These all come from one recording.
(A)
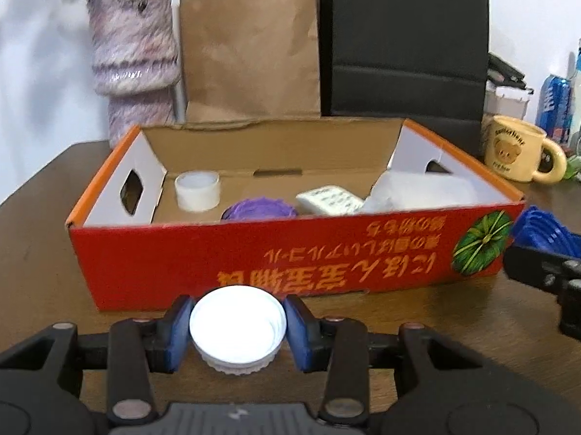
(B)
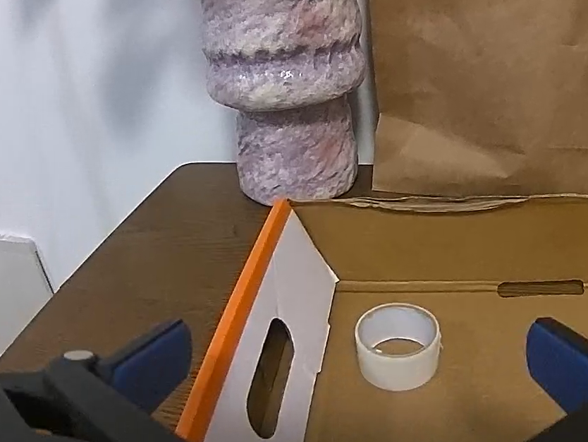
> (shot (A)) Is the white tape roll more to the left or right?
Left
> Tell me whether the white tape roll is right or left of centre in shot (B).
Right
